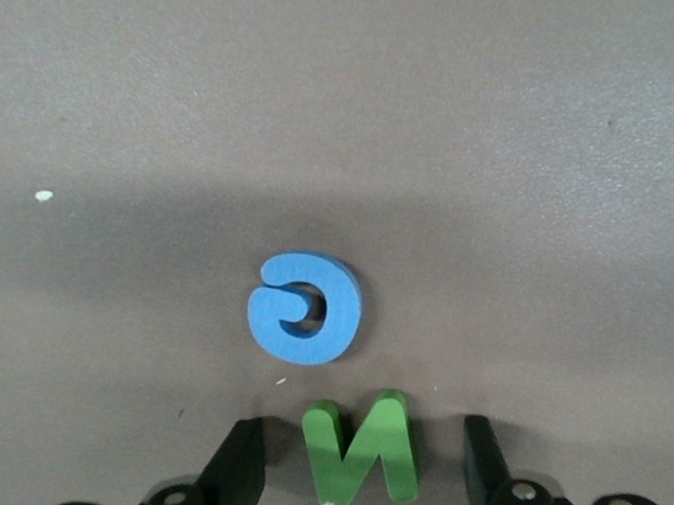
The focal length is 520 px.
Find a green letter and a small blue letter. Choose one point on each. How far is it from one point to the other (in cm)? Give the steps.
Green letter: pixel (381, 437), depth ≈ 14.5 cm
Small blue letter: pixel (277, 307), depth ≈ 14.2 cm
Difference across the image ≈ 4.7 cm
Depth difference = 14.5 - 14.2 = 0.3 cm
Total distance = √(difference across the image² + depth difference²) = √(4.7² + 0.3²) = 4.7 cm
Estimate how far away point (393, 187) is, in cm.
14.6
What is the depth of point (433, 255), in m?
0.147
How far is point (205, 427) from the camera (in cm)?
15.6
